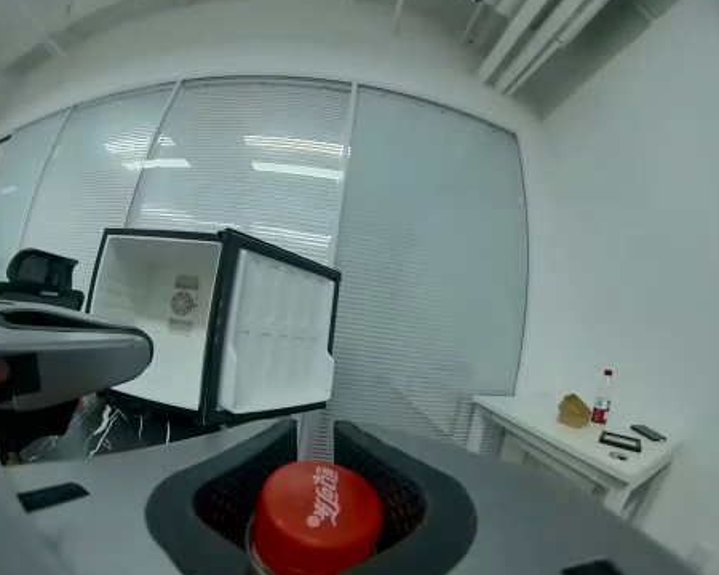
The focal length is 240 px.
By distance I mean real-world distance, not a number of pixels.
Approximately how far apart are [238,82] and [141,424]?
5.803 feet

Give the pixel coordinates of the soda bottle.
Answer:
[317, 524]

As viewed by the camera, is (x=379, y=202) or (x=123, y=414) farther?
(x=379, y=202)

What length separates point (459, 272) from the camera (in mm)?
1194

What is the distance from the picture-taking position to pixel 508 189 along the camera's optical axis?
52.16 inches

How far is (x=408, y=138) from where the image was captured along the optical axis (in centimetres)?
123.8

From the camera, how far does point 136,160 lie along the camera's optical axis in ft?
3.141

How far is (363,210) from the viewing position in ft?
3.736

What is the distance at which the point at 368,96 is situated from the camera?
1.235 m

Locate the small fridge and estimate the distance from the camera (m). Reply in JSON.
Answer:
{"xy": [163, 342], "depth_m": 0.635}

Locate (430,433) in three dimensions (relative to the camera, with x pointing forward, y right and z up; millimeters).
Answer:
(1080, 367, -702)

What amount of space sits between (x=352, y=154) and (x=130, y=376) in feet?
4.274

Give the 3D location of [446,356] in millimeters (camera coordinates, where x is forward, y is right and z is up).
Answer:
(1134, 421, -325)

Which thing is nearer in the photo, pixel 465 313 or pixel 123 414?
pixel 123 414

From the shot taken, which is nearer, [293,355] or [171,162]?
[293,355]

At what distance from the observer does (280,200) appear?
1081mm

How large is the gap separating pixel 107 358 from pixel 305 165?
1.239m

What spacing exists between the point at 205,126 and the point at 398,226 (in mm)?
1192

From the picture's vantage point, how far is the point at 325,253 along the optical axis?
3.566ft
